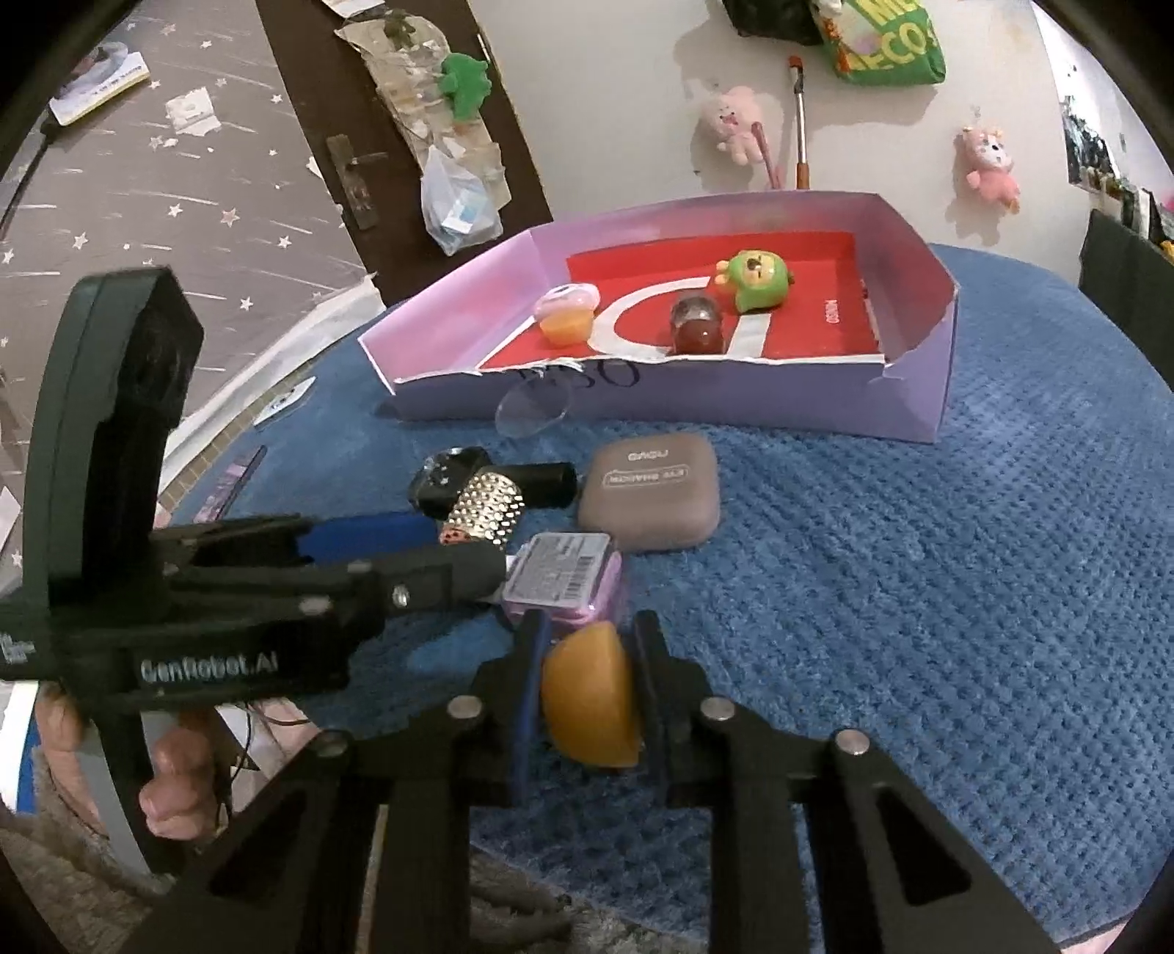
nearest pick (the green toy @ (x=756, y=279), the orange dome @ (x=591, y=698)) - the orange dome
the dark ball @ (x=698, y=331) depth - 21.1 centimetres
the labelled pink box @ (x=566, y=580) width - 3.5 centimetres
